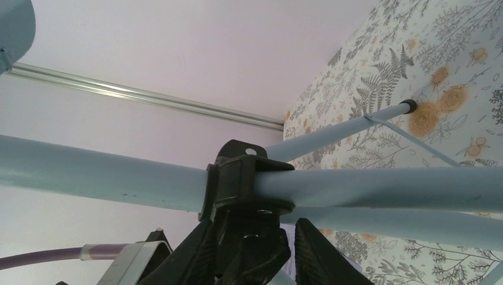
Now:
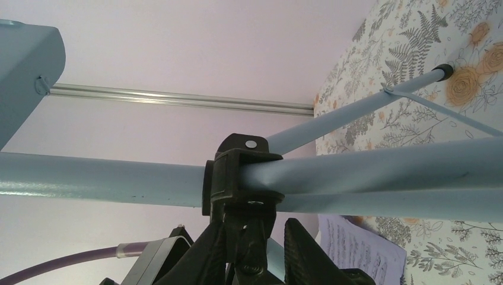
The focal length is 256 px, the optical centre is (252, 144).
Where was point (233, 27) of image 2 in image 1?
[217, 34]
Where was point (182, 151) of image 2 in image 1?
[146, 151]
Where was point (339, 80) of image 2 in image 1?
[312, 100]
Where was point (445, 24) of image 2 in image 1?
[412, 63]
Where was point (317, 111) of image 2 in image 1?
[287, 127]
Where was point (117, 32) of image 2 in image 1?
[92, 17]
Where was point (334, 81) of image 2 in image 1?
[306, 100]
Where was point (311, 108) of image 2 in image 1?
[281, 124]
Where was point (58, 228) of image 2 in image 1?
out of view
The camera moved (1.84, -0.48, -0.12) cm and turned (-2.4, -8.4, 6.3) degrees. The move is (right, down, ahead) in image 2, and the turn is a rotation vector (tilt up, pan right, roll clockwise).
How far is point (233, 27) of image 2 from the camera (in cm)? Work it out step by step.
Match in image 1: (217, 34)
Lens distortion: small
Without the rotation = (217, 34) rotated by (2.4, 8.4, -6.3) degrees = (242, 25)
Disparity in x = 242 - 233 = 9 px, too small to triangulate
Depth: about 55.5 cm
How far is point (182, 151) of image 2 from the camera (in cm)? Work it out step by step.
Match in image 1: (146, 151)
Lens distortion: small
Without the rotation = (146, 151) rotated by (2.4, 8.4, -6.3) degrees = (188, 149)
Disparity in x = 188 - 182 = 6 px, too small to triangulate
Depth: about 76.7 cm
